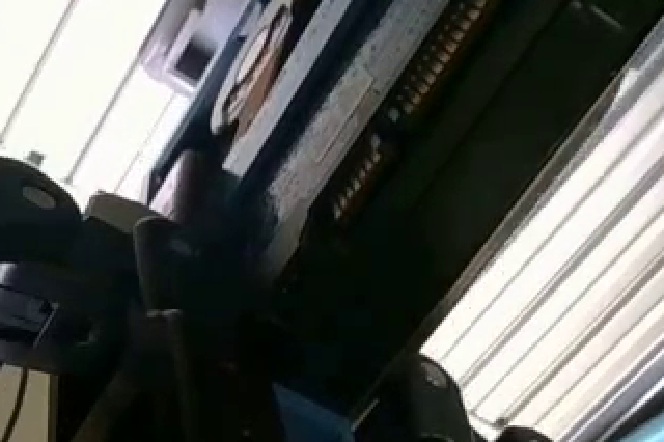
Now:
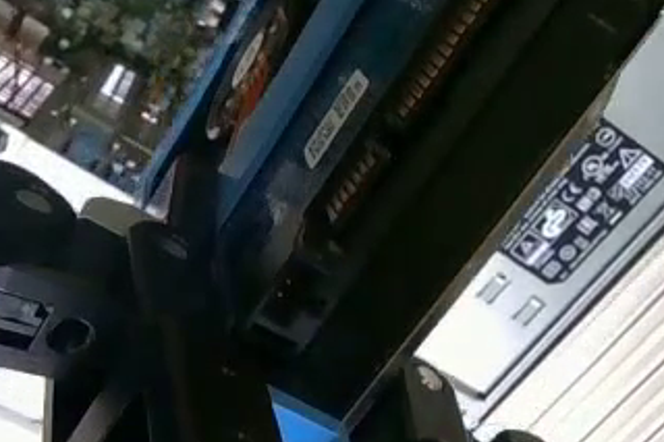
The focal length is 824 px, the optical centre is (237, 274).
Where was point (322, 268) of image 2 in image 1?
moved
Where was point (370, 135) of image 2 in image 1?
moved
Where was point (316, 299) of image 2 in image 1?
moved
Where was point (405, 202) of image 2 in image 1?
moved
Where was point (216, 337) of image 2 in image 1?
on the gripper
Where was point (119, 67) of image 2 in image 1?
out of view
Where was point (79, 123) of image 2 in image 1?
out of view
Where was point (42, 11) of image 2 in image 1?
out of view
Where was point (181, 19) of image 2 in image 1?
out of view
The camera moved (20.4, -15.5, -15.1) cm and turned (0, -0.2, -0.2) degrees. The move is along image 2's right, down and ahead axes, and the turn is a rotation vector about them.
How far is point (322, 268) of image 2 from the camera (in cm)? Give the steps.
Match in image 1: it moved, so can't triangulate
Estimated depth ~ 11.2 cm
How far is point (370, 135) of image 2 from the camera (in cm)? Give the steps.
Match in image 1: it moved, so can't triangulate
Estimated depth ~ 10.8 cm
